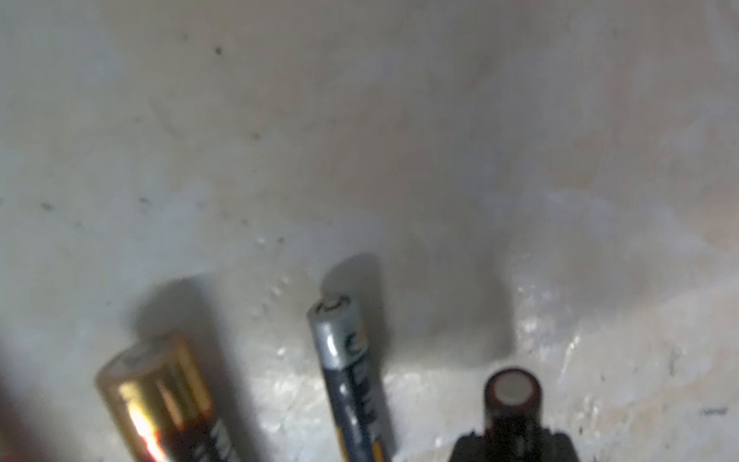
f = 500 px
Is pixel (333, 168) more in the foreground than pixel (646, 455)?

yes

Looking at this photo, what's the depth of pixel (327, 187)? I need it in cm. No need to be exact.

10 cm

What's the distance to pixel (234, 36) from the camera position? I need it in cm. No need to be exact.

9 cm

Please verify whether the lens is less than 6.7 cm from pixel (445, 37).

no

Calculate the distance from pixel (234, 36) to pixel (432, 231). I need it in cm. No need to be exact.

5 cm

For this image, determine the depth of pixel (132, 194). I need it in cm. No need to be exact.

10 cm

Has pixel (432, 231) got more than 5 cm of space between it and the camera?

yes

